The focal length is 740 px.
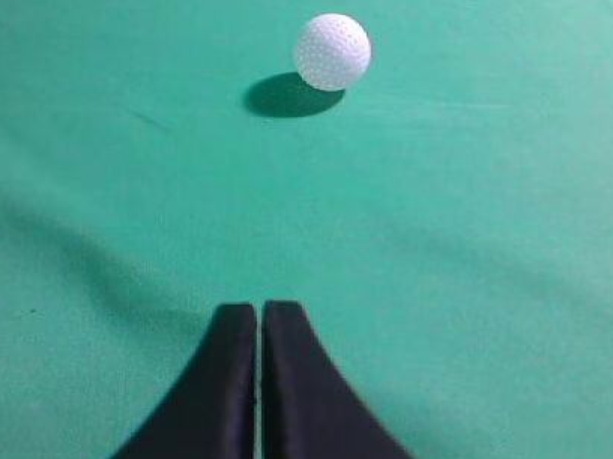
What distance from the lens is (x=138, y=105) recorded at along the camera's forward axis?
0.347 meters

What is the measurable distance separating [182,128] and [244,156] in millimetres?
35

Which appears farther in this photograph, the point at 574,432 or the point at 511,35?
the point at 511,35

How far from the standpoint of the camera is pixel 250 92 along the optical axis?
1.177 ft

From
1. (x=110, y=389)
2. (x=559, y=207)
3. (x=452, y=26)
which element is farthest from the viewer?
(x=452, y=26)

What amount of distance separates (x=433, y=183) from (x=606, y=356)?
0.311ft

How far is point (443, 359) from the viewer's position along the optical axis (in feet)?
0.893

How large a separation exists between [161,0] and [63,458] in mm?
262

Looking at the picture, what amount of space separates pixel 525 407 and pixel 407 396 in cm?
3.9

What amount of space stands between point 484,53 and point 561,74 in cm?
3.9

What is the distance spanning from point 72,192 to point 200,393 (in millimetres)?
237

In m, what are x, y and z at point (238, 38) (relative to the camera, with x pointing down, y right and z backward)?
(-0.103, -0.037, -0.389)

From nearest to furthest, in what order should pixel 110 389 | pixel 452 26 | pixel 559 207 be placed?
1. pixel 110 389
2. pixel 559 207
3. pixel 452 26

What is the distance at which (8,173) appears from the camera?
31.0 centimetres

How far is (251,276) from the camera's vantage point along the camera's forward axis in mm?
288

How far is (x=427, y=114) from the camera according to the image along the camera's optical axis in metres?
0.358

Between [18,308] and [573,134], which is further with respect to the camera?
[573,134]

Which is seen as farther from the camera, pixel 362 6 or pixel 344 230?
pixel 362 6

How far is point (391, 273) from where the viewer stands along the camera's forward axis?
0.295m

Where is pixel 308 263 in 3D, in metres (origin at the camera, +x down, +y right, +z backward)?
(0.013, 0.001, -0.295)

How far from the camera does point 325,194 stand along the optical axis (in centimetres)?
31.8

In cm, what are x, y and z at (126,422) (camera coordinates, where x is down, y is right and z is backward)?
(6.4, -6.0, -25.0)

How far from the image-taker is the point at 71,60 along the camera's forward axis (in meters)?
0.366
